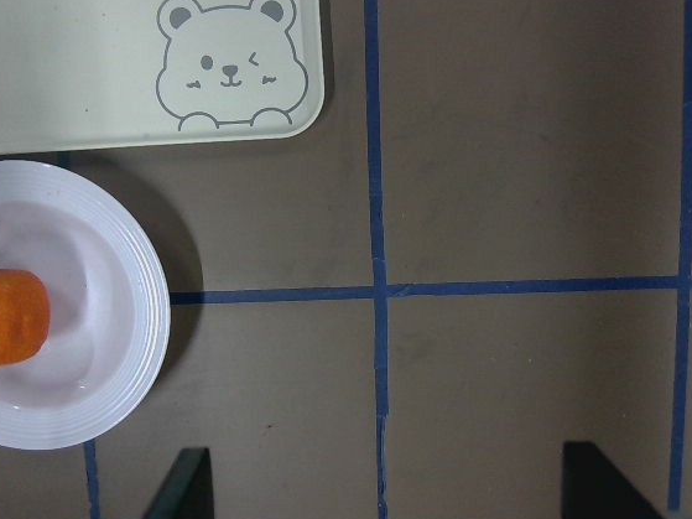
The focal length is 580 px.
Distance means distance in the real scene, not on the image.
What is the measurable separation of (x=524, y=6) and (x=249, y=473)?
0.43 meters

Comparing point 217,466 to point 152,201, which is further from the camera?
point 217,466

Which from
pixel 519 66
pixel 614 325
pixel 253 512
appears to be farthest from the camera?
pixel 253 512

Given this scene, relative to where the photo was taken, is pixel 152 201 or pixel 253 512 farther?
pixel 253 512

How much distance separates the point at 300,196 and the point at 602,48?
0.822 ft

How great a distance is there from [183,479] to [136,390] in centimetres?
34.8

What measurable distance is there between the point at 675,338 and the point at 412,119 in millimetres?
270

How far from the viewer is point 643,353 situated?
18.12 inches

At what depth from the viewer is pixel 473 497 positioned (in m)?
0.48

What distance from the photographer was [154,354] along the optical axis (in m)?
0.44

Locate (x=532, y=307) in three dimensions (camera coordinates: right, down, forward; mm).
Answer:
(147, 38, 457)

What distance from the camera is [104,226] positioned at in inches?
16.77

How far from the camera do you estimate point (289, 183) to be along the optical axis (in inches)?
17.57

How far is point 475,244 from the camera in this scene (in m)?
0.45

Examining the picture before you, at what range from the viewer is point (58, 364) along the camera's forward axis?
0.47 meters

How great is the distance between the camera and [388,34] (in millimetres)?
427

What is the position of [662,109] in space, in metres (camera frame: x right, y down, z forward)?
(0.238, -0.112, 0.431)

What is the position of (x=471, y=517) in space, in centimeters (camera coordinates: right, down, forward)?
(10.4, 21.5, 48.5)

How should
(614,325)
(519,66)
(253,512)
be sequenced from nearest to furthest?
(519,66) < (614,325) < (253,512)

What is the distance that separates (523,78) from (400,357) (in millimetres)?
234

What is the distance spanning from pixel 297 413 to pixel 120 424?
0.490ft

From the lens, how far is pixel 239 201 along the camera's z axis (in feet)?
1.47

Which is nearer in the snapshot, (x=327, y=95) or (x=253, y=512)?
(x=327, y=95)
